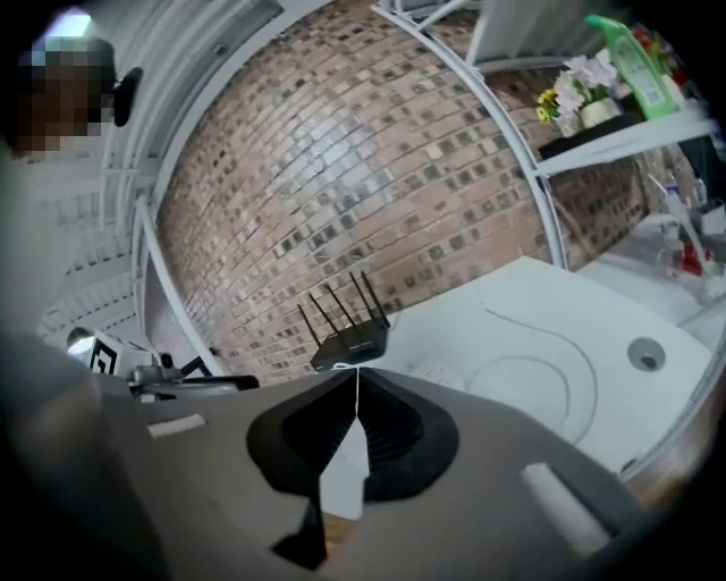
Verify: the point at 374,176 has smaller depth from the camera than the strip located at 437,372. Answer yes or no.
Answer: no
